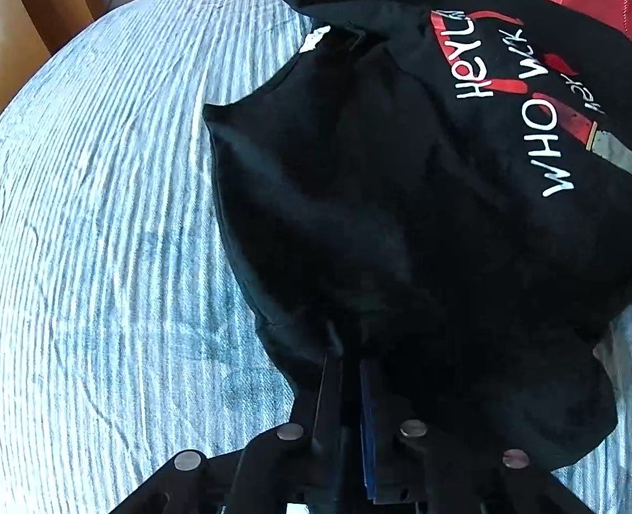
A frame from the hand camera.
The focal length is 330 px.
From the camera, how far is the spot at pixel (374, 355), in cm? Around 11.0 centimeters.
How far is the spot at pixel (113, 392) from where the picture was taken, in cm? 12.8 centimeters from the camera.
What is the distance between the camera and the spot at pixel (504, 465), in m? Around 0.055 meters.
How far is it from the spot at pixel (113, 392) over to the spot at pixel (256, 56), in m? Approximately 0.243 meters.
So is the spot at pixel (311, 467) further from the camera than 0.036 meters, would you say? yes
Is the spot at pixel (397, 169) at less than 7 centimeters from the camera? no
